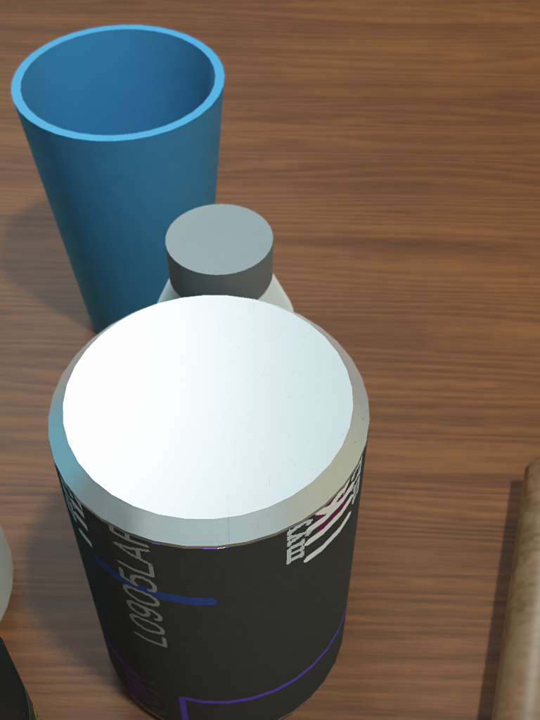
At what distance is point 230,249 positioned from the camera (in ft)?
0.87

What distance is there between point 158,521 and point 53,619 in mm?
122

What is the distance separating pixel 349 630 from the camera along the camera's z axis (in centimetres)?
29.9

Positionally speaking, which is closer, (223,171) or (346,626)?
(346,626)

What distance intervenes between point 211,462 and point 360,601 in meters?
0.12

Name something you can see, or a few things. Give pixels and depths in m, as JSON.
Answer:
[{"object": "can", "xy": [214, 500], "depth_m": 0.200}]

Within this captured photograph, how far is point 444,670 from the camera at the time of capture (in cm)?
29.0

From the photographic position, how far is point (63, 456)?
210 millimetres

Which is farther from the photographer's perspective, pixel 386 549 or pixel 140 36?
pixel 140 36

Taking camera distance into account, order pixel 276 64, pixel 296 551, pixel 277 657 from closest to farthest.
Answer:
pixel 296 551 < pixel 277 657 < pixel 276 64

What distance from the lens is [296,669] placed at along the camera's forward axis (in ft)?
0.84

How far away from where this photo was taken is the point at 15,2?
564mm

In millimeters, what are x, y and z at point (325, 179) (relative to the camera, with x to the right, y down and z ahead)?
(26, -85, 451)

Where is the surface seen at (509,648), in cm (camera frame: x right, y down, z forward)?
(6.9, 8.3, 27.4)

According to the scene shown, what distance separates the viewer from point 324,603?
24.2cm

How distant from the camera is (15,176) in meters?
0.45

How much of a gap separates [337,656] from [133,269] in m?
0.15

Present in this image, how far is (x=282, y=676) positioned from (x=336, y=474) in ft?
0.25
